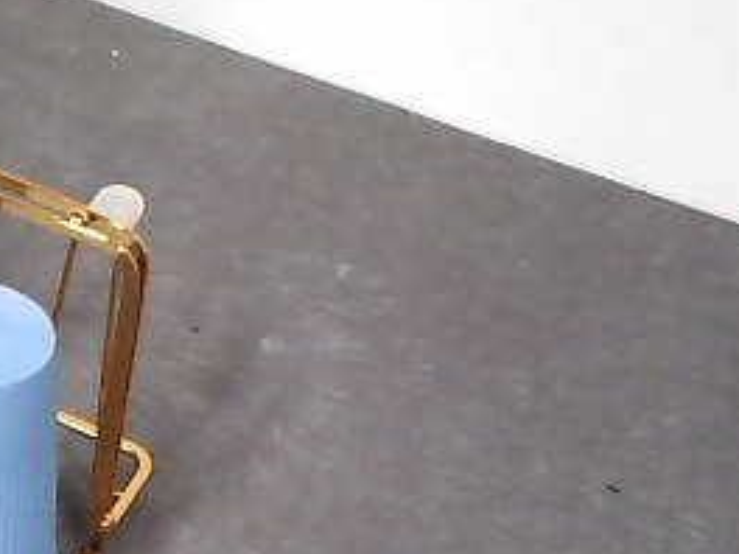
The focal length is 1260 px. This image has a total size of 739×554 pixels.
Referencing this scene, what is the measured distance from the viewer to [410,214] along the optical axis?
76.3 cm

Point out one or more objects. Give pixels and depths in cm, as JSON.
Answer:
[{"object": "rack", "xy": [118, 362], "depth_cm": 45.5}]

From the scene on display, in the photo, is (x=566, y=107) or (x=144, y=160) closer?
(x=144, y=160)

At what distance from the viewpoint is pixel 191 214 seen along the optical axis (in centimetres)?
70.9

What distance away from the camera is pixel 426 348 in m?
0.674

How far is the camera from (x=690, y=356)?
725 mm

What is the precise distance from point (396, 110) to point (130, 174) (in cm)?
20.7

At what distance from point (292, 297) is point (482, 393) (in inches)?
4.41

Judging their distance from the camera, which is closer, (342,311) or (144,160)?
(342,311)

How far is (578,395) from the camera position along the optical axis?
67.5 centimetres

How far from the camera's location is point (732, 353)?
0.736 m

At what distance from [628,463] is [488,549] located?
0.106m

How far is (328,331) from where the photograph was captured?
66.4 centimetres

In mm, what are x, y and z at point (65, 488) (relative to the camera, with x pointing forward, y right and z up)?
(537, -132, -92)

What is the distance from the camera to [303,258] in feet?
2.311

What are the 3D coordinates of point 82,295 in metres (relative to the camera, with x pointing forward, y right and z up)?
(0.636, -0.146, -0.009)

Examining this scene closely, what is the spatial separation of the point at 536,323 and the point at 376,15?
0.792 feet

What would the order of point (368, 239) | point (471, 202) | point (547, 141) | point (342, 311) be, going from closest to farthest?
point (342, 311) < point (368, 239) < point (471, 202) < point (547, 141)
